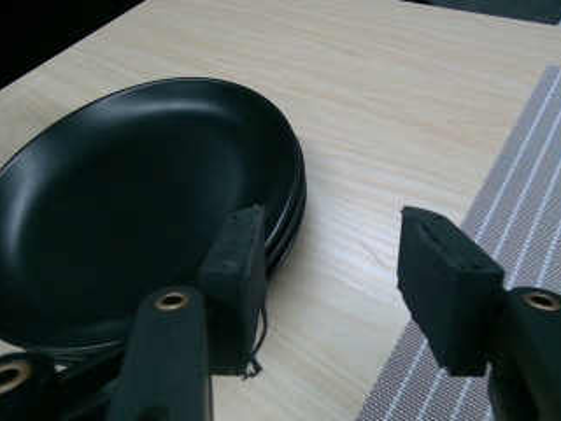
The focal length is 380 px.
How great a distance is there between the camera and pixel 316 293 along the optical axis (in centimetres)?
22.7

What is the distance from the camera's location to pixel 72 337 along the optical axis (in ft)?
0.694

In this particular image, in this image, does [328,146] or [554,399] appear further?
[328,146]

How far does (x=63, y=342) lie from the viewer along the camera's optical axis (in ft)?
0.668

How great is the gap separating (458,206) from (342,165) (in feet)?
0.283

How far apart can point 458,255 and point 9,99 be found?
503mm

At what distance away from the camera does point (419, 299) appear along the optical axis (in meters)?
0.087

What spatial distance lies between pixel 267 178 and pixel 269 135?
0.098 feet

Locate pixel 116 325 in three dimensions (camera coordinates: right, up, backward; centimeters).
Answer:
(-9.4, -6.6, -22.3)

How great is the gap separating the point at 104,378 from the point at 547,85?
1.192 ft

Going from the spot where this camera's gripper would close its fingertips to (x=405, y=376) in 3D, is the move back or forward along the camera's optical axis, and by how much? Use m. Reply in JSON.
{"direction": "forward", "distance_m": 0.078}

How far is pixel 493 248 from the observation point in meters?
0.222

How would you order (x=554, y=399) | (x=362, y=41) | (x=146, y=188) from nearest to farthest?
1. (x=554, y=399)
2. (x=146, y=188)
3. (x=362, y=41)

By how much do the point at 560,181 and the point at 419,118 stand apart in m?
0.108

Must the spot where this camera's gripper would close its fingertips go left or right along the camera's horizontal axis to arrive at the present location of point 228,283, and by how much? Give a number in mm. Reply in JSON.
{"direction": "left", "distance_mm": 24}

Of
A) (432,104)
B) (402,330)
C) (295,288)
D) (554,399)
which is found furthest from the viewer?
(432,104)

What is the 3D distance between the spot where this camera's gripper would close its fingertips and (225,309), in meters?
0.047

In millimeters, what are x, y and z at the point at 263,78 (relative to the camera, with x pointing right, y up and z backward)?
(-16, 129, -371)

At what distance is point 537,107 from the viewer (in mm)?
285

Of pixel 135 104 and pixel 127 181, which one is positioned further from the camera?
pixel 135 104

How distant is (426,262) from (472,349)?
0.065 ft

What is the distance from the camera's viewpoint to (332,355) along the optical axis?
0.669ft

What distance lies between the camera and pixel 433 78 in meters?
0.328

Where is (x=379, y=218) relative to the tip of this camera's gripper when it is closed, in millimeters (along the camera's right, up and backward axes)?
(51, 1, -138)

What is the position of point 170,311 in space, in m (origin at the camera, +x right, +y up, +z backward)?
(-0.019, -0.017, -0.067)

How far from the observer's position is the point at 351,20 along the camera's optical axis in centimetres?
40.9
